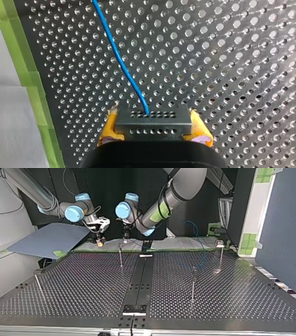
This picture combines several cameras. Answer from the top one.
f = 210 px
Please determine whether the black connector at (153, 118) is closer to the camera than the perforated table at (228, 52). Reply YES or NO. YES
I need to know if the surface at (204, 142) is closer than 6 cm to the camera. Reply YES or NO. NO
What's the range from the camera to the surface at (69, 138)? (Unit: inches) 16.2 in
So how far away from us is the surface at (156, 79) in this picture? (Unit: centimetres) 32.4 cm
